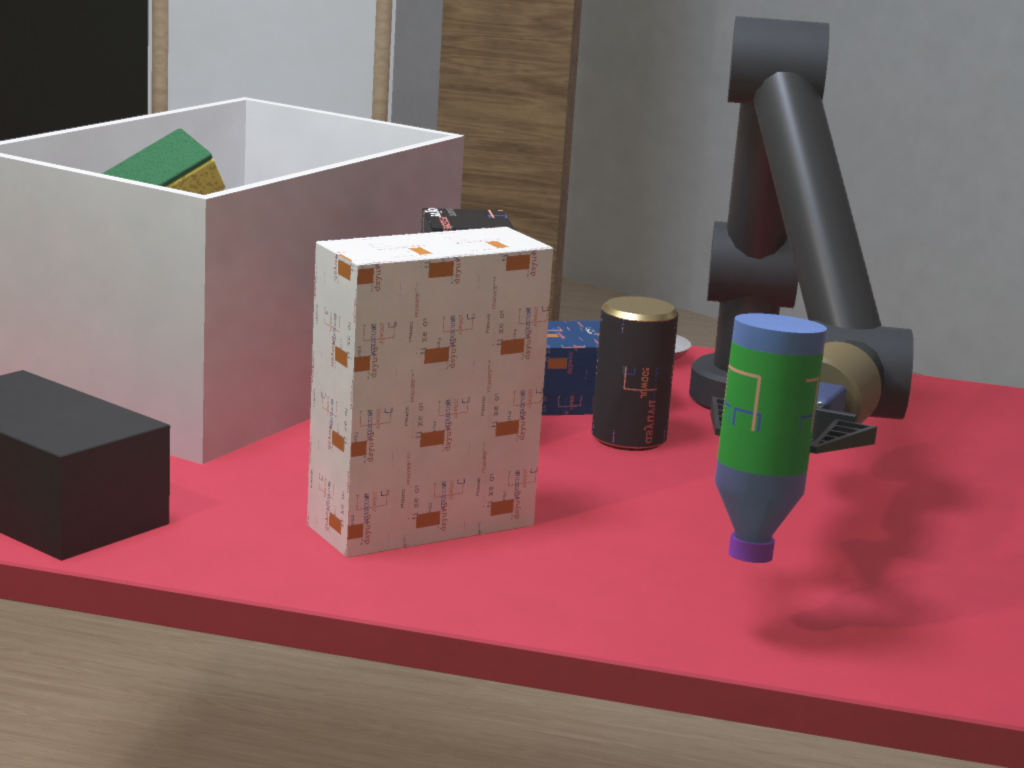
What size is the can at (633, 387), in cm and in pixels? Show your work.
Physical span ≈ 13.2 cm
Opposite edges: (628, 450), (641, 297)
Span in the image = sqrt((641 - 628)^2 + (450 - 297)^2) = 154 px
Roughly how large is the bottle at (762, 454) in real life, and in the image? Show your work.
Physical span ≈ 16.5 cm
Opposite edges: (749, 561), (781, 315)
Span in the image = sqrt((781 - 749)^2 + (561 - 315)^2) = 248 px
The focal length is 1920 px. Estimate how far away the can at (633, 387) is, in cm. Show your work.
Distance = focal length * physical span / span in the image = 1920 * 13.2 / 154 = 164.6 cm
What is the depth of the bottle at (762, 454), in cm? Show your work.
Distance = focal length * physical span / span in the image = 1920 * 16.5 / 248 = 127.7 cm
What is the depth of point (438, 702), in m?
2.60
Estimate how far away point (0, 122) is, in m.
3.75
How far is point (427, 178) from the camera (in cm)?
176.1
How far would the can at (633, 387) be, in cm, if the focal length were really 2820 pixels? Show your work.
Distance = focal length * physical span / span in the image = 2820 * 13.2 / 154 = 241.7 cm
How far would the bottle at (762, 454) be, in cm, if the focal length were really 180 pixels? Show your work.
Distance = focal length * physical span / span in the image = 180 * 16.5 / 248 = 12.0 cm
